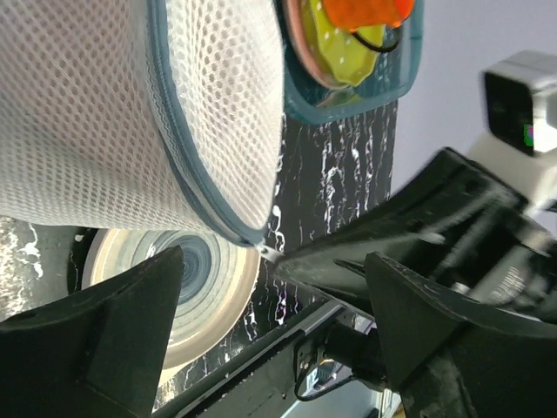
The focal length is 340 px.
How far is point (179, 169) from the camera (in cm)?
13.0
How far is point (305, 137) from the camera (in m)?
0.459
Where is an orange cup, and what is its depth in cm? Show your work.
Location: (349, 15)
Endpoints: (327, 15), (408, 15)
Apparent size = 408 − 327 = 81 px
Real size ≈ 9.3 cm
Depth = focal length × real size ÷ apparent size = 340 × 9.3 ÷ 81 = 39.0 cm
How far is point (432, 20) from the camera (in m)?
0.671
